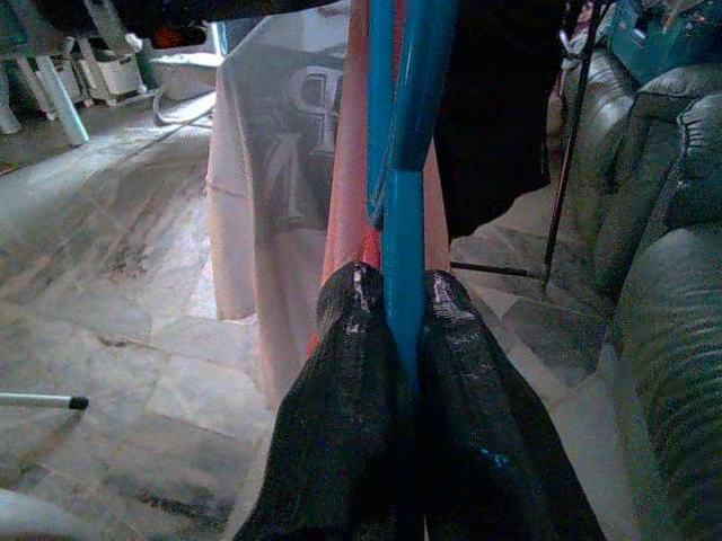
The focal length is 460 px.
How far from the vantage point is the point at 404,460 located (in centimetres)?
6.4

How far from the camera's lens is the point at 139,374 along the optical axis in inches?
41.13

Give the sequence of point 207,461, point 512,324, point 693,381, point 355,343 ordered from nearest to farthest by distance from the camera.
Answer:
1. point 355,343
2. point 693,381
3. point 207,461
4. point 512,324

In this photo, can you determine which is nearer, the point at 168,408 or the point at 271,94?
the point at 271,94

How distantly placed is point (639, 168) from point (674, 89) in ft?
0.527

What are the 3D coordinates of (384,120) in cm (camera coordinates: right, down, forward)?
(0.7, -3.7, 11.7)

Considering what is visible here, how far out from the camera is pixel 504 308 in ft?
3.693

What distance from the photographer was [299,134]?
2.138 feet

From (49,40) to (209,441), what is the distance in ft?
2.857

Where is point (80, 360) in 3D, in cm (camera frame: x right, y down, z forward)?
(-67.6, 23.6, 109.0)

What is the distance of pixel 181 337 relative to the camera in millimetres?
1126

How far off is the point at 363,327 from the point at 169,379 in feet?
3.563

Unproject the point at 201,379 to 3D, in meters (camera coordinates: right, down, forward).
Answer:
(-0.359, 0.265, 1.026)

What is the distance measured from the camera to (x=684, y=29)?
0.871m

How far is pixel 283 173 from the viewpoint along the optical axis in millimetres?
654

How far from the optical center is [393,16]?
0.129m

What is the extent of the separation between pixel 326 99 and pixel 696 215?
1.909 ft

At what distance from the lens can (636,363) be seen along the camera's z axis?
2.120ft

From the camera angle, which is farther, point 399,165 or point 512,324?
point 512,324

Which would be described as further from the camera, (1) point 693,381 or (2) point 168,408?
(2) point 168,408

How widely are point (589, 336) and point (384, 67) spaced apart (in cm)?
107.9

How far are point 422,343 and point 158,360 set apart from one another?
1137 millimetres

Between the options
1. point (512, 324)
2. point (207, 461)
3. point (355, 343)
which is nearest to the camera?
point (355, 343)
